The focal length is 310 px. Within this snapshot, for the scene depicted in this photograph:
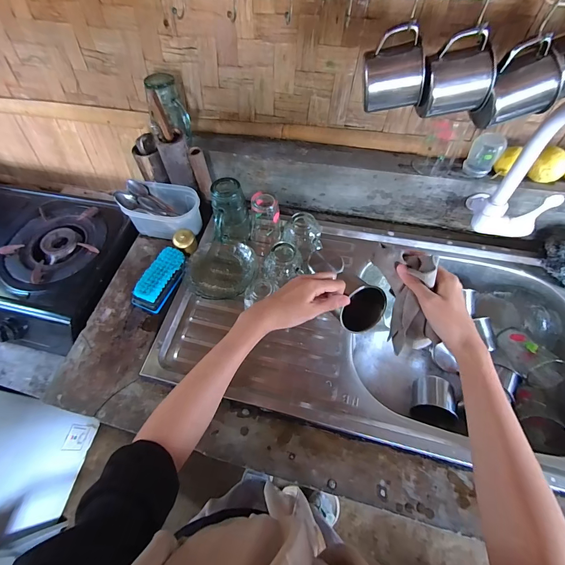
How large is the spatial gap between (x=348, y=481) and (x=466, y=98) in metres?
0.510

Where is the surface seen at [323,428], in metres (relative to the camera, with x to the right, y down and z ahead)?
(0.059, 0.220, 0.484)

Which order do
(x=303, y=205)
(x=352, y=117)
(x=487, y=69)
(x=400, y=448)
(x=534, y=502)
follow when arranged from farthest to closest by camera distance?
(x=303, y=205) > (x=352, y=117) > (x=400, y=448) > (x=487, y=69) > (x=534, y=502)

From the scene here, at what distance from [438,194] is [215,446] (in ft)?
1.964

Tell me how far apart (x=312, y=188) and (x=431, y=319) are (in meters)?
0.396

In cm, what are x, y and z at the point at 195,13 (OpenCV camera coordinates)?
(-15.6, -47.8, 51.6)

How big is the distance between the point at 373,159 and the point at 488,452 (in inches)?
20.05

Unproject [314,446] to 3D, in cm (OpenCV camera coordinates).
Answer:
(4.5, 24.1, 47.2)

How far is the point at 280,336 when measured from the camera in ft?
2.208

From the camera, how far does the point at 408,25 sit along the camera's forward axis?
0.324 meters

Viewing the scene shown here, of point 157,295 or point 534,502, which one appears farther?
point 157,295

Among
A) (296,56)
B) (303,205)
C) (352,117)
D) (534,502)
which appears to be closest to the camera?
(534,502)

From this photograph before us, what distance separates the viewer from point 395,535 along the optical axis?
1.149m

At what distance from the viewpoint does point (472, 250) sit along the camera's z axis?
645 mm

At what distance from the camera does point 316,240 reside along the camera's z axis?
23.76 inches

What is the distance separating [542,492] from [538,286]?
0.449m

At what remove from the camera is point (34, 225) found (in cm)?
69.7

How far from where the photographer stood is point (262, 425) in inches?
18.96

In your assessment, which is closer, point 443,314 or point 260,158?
point 443,314

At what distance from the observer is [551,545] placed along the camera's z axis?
287 mm

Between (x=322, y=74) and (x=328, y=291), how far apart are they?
427 millimetres

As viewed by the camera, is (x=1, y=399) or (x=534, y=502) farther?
(x=1, y=399)

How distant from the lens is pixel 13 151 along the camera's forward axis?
0.805 m
